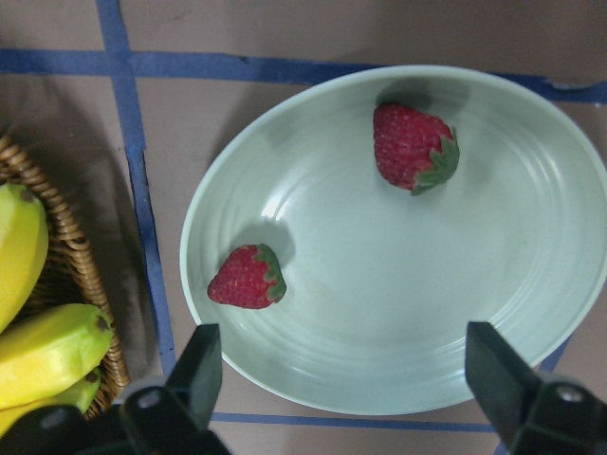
dist point (x=302, y=216) to point (x=14, y=64) (cm)	13.4
point (x=400, y=337) camera range (cm)	25.1
viewer distance to point (x=289, y=316) (cm)	24.1
estimated depth of point (x=14, y=64) (cm)	17.9
point (x=26, y=114) camera distance (cm)	18.9
point (x=350, y=351) to point (x=234, y=299) dist (cm)	8.4
point (x=234, y=299) distance from viewpoint (cm)	20.8
true distance point (x=26, y=114) to point (x=400, y=337) (cm)	21.5
